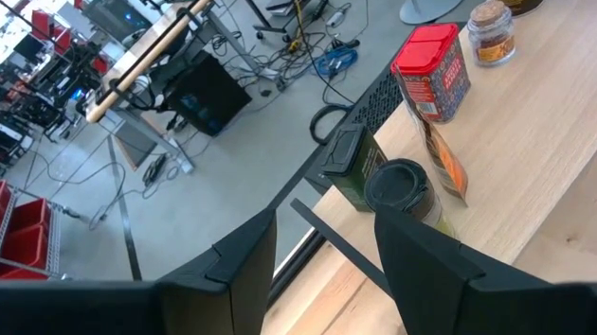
From the camera, the surface at (15,249) is more distant than the surface at (454,131) by 2.13 m.
From the camera, the surface at (222,176) is more distant than the surface at (569,151) by 1.91 m.
In the real scene, the surface at (15,249) and the surface at (123,99) are separated by 1.62 m, point to point.
